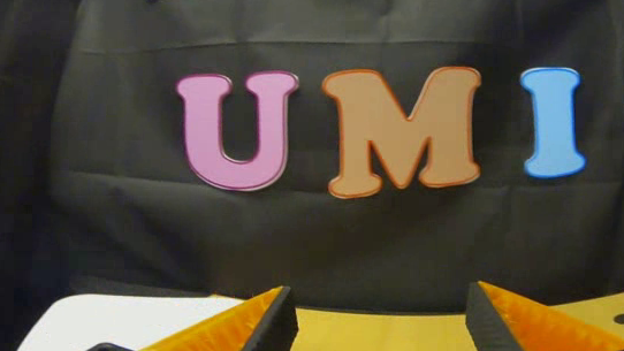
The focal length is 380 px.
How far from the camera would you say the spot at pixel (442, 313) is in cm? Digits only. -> 77.1
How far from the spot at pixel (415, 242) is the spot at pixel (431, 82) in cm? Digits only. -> 39.4
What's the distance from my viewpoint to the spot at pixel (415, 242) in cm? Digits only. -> 76.2
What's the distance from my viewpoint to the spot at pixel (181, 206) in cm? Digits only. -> 83.9
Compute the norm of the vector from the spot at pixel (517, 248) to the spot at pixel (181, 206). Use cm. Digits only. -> 77.5
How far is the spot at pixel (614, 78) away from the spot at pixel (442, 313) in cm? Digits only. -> 73.0
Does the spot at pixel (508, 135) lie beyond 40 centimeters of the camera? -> yes
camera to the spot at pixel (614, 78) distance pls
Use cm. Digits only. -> 56.2
